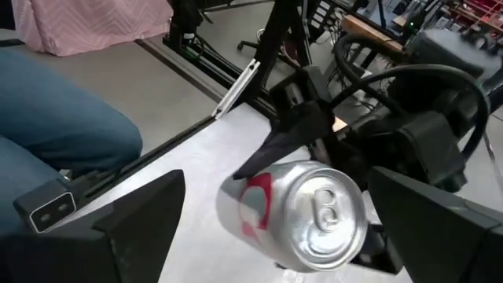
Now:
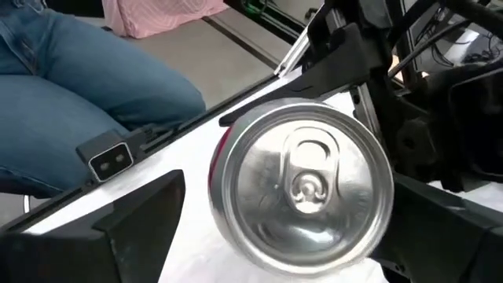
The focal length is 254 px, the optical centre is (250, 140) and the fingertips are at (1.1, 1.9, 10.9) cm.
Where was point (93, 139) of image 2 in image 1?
[33, 191]
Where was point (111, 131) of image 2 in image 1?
[54, 181]
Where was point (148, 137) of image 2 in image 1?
[92, 183]
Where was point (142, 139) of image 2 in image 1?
[86, 186]
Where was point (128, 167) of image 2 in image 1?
[70, 214]
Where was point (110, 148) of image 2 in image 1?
[54, 199]
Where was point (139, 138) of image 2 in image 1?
[83, 185]
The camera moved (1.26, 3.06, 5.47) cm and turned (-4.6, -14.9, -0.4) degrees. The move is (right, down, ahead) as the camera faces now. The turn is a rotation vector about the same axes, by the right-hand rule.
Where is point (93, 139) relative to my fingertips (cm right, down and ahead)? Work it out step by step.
In image 1: (33, 191)
Lens distortion: small
Corrected for the turn = (33, 191) rotated by (4.6, 14.9, 0.4) degrees = (130, 163)
Parallax in x = 130 - 93 = 37 px
Pixels from centre = 130 - 250 = -120 px
Depth = (focal length · move right - pixels from centre · move ahead) / parallax = (254 · 1.26 - (-120) · 5.47) / 37 = (320.04 - (-656.4)) / 37 = 976.44 / 37 = 26.4 cm
Right of the camera = (x - centre x) · depth / focal length = (93 - 250) · 26.4 / 254 = -16.3 cm
Down from the camera = (y - centre y) · depth / focal length = (139 - 140) · 26.4 / 254 = -0.1 cm
Offset = (right, down, depth) - fingertips = (-16.3, -0.1, 26.4) - (1.1, 1.9, 10.9) = (-17.4, -2.0, 15.5) cm
Between the fingers? no
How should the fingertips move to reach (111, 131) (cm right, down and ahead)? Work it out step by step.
In image 1: (54, 181)
Lens distortion: small
Corrected for the turn = (54, 181) rotated by (4.6, 14.9, 0.4) degrees = (144, 155)
Parallax in x = 144 - 111 = 33 px
Pixels from centre = 144 - 250 = -106 px
Depth = (focal length · move right - pixels from centre · move ahead) / parallax = (254 · 1.26 - (-106) · 5.47) / 33 = (320.04 - (-579.82)) / 33 = 899.86 / 33 = 27.3 cm
Right of the camera = (x - centre x) · depth / focal length = (111 - 250) · 27.3 / 254 = -14.9 cm
Down from the camera = (y - centre y) · depth / focal length = (131 - 140) · 27.3 / 254 = -1.0 cm
Offset = (right, down, depth) - fingertips = (-14.9, -1.0, 27.3) - (1.1, 1.9, 10.9) = (-16.0, -2.9, 16.4) cm
Between the fingers? no
